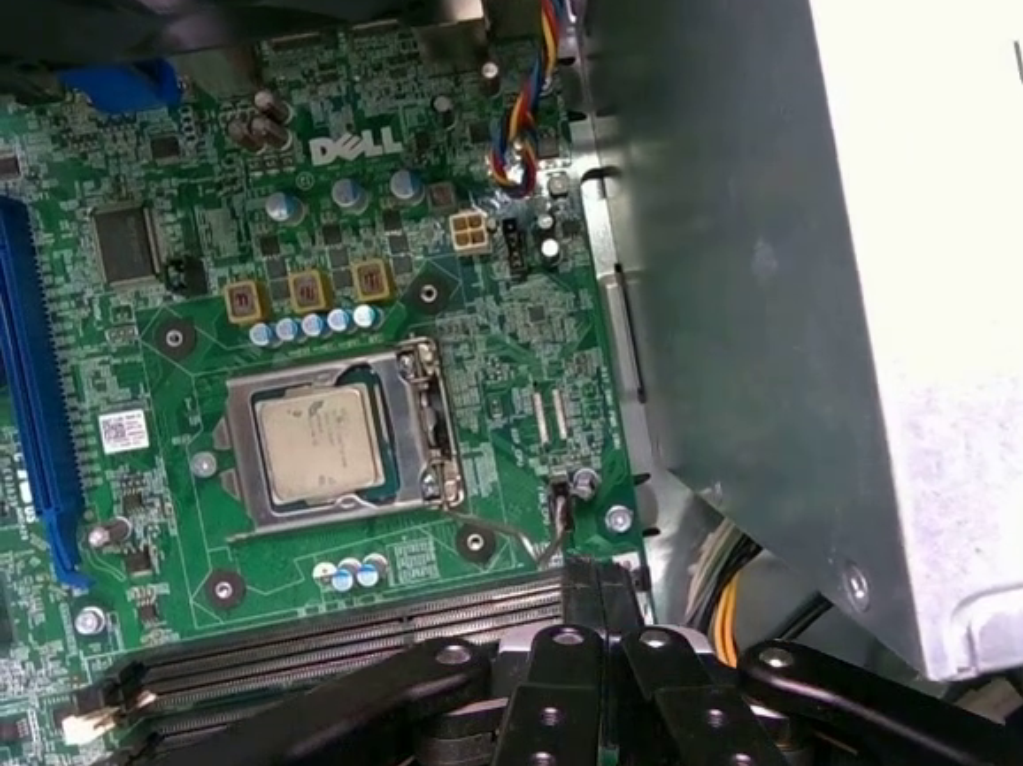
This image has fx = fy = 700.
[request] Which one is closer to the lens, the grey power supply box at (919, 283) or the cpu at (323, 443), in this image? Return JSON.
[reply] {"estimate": "grey power supply box"}
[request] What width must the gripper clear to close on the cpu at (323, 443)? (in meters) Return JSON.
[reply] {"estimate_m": 0.033}
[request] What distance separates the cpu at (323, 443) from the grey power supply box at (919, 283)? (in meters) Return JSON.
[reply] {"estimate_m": 0.168}
